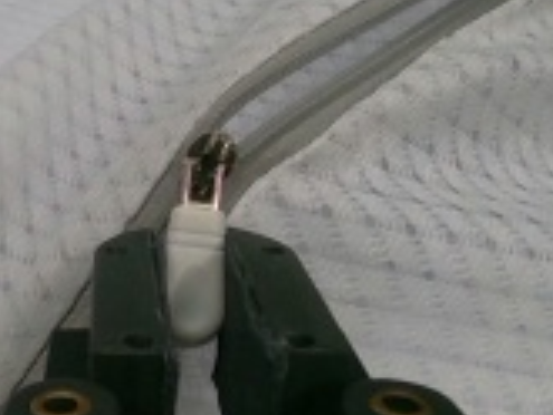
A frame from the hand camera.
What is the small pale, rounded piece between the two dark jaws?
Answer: It looks like the pull tab of a zipper.
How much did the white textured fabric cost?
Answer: I can't tell the fabric's price from the photo.
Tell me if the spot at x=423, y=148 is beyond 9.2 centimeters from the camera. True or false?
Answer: True
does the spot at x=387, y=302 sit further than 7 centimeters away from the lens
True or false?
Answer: True
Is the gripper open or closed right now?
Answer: Closed on an object.
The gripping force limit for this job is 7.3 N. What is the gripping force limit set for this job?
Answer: The gripping force limit is 7.3 N.
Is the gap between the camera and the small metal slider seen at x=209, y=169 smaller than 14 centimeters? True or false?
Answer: True
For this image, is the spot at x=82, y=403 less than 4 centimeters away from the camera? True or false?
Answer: False
